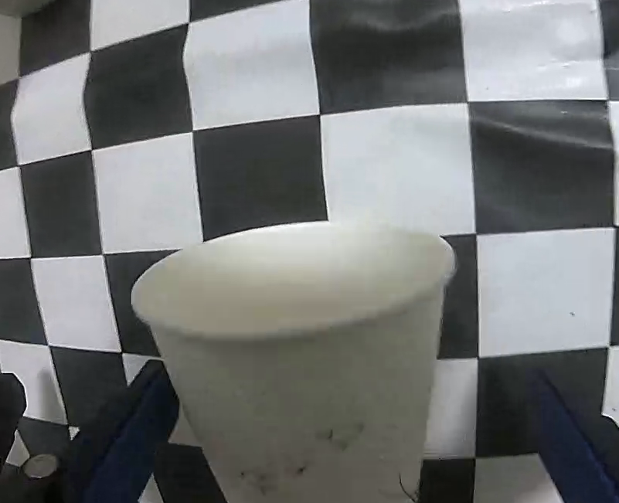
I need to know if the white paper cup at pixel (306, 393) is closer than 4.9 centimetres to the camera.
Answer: nope
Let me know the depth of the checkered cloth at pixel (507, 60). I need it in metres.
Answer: ~0.126 metres
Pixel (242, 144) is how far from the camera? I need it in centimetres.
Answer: ~15.1 centimetres
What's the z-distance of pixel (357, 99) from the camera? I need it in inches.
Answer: ~5.5 inches
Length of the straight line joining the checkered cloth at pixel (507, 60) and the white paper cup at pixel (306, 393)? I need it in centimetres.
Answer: ~11.0 centimetres
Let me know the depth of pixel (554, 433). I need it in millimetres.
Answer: ~92 millimetres
